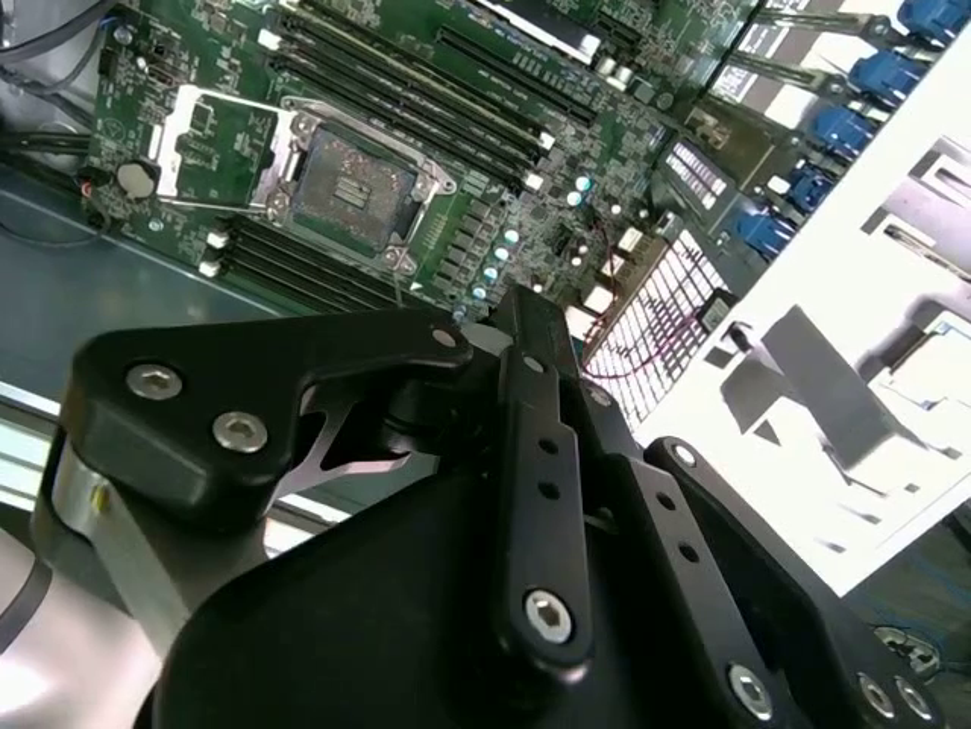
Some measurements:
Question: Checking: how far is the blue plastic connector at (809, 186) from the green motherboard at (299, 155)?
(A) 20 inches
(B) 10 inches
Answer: (B) 10 inches

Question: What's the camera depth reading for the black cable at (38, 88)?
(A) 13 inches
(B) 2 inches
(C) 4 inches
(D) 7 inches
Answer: (A) 13 inches

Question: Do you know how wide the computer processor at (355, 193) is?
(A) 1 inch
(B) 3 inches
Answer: (B) 3 inches

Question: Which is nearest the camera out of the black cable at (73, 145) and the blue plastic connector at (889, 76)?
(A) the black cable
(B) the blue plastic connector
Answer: (B) the blue plastic connector

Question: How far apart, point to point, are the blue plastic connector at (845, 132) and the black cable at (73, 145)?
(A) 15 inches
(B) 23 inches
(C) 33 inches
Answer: (A) 15 inches

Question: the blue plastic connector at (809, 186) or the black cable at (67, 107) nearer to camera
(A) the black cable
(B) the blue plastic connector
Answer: (B) the blue plastic connector

